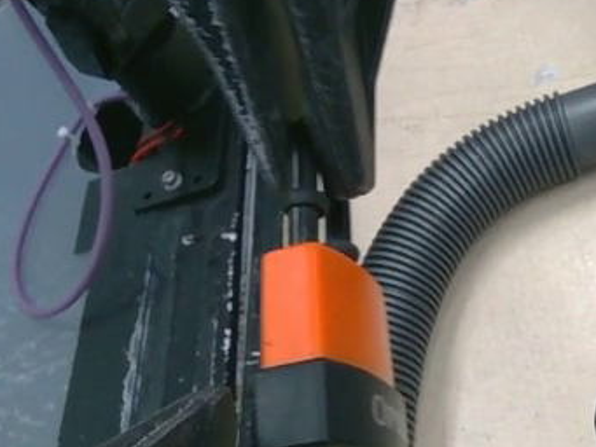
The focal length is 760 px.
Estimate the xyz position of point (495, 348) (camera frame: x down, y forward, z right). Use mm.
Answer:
(63, 373, 100)

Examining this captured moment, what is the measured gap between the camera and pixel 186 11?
0.163m

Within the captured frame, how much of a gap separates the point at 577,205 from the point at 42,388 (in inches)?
13.63

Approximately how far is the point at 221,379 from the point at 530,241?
19.1 cm

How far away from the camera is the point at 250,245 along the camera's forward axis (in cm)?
49.2

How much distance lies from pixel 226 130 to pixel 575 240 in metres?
0.272

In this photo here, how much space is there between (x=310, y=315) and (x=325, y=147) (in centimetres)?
4.4

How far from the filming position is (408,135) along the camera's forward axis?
48.2 centimetres

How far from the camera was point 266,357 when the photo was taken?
0.145m

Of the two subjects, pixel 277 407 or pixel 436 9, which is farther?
pixel 436 9

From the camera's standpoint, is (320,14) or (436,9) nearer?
(320,14)

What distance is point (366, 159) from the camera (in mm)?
178

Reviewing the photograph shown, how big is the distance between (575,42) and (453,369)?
22.4 centimetres

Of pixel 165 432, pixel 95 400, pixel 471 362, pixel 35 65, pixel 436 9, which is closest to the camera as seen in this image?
pixel 165 432

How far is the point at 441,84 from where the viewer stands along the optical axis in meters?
0.491

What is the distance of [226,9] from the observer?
0.528 feet

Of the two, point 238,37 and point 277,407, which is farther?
point 238,37

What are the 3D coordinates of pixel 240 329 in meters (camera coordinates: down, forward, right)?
(0.063, 0.462, -0.032)

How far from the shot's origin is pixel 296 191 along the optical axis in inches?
6.65

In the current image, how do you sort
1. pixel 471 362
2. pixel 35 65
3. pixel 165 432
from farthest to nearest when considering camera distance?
pixel 35 65
pixel 471 362
pixel 165 432

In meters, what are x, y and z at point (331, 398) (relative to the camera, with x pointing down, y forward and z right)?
(0.031, 0.136, 0.006)

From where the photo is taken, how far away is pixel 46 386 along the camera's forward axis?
0.503m

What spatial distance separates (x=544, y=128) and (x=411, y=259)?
0.317ft
